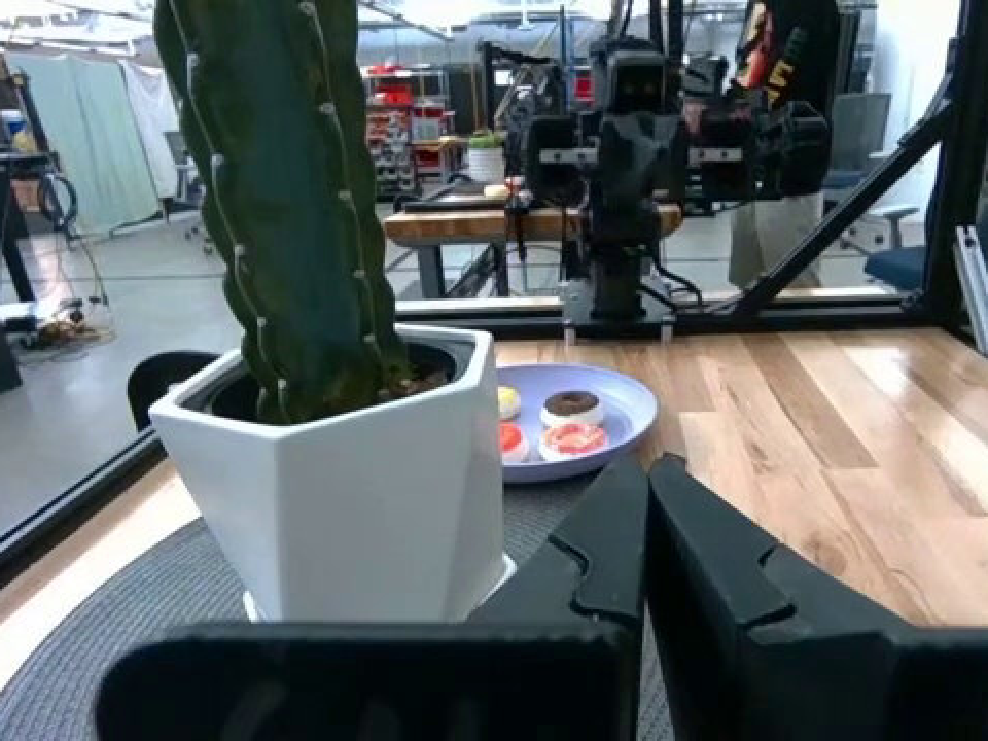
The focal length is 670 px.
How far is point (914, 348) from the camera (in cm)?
67.9
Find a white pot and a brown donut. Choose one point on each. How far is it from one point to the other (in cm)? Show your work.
White pot: pixel (350, 501), depth ~ 25.0 cm
Brown donut: pixel (571, 402), depth ~ 54.5 cm
Offset across the image ~ 7.8 cm
Depth offset = 54.5 - 25.0 = 29.5 cm
Straight-line distance = sqrt(offset across the image**2 + depth offset**2) = sqrt(7.8**2 + 29.5**2) = 30.5 cm
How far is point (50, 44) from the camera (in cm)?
348.5
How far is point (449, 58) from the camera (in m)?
3.833
